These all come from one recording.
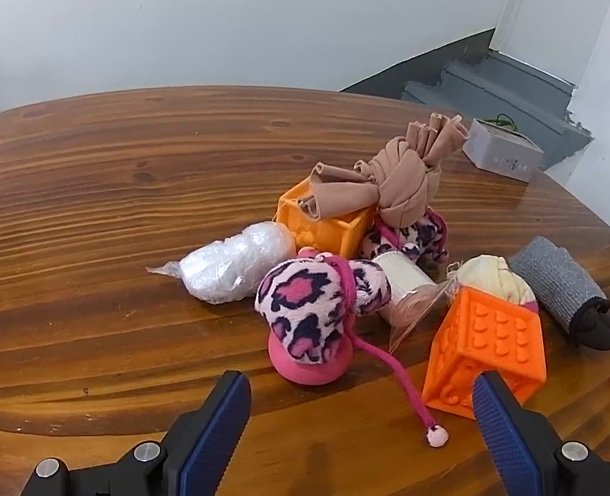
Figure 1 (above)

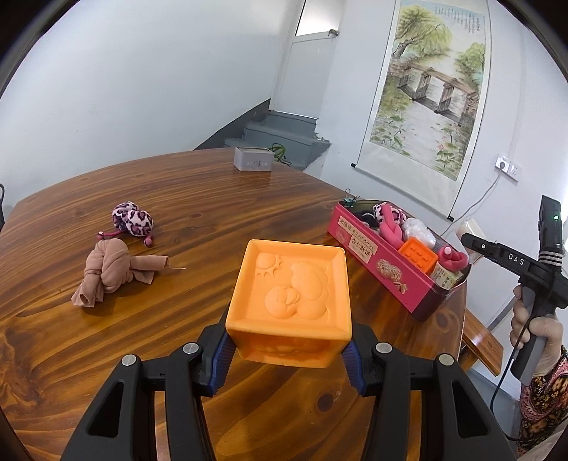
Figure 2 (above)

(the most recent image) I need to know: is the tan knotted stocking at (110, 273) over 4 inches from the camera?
yes
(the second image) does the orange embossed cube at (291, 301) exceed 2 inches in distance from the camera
yes
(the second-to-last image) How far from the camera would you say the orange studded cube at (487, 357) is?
I'd estimate 6.3 inches.
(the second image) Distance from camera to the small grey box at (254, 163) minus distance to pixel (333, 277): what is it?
Just about 20.1 inches.
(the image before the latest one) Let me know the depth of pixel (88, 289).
8.9 inches, roughly.
